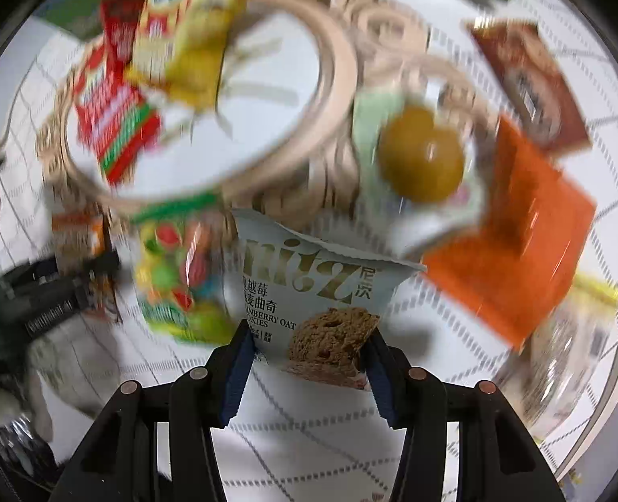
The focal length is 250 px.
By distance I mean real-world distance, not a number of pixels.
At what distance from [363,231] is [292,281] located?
0.140 feet

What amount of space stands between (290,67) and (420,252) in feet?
0.347

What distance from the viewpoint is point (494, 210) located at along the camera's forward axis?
0.310 feet

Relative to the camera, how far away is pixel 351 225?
0.358ft

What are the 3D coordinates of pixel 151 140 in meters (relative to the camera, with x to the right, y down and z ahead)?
(-0.092, -0.067, 0.114)

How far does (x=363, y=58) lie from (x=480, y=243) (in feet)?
0.340

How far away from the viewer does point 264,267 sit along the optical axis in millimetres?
87

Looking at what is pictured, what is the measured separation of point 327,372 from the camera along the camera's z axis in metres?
0.091

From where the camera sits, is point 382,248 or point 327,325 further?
point 382,248

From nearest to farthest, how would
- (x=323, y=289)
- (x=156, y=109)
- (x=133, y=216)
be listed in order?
(x=323, y=289)
(x=156, y=109)
(x=133, y=216)

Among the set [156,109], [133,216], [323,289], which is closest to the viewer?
[323,289]

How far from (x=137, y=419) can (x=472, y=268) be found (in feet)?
0.487

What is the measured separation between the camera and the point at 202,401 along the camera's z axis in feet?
0.198

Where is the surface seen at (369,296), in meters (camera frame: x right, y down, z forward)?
(0.021, 0.015, 0.082)

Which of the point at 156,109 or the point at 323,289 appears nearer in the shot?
the point at 323,289

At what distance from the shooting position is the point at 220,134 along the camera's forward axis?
10.5 centimetres

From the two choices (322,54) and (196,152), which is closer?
(322,54)

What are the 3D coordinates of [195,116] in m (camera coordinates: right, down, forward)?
(-0.059, -0.071, 0.105)

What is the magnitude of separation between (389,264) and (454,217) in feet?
0.166

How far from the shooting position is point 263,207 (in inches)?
4.47

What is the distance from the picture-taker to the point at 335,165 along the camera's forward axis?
0.102 m

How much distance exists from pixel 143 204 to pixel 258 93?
0.096m

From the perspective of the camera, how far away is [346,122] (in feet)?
0.314
